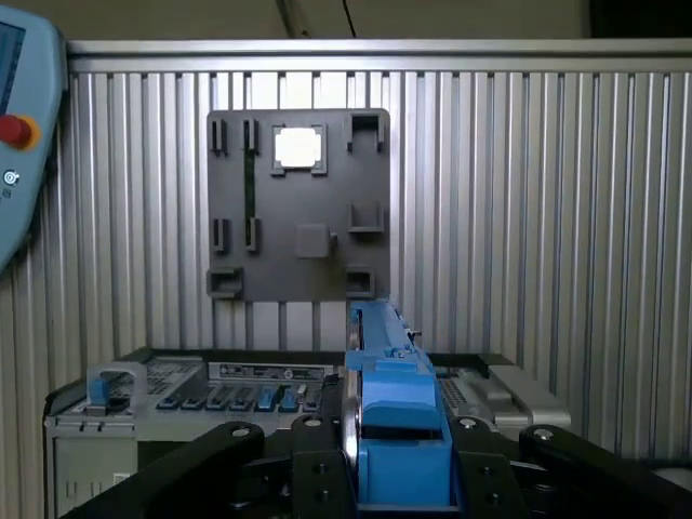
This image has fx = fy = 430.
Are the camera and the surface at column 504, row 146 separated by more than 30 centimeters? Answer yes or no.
yes
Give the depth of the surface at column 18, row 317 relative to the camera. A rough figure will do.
50 centimeters
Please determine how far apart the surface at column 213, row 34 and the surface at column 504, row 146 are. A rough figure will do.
116 centimeters
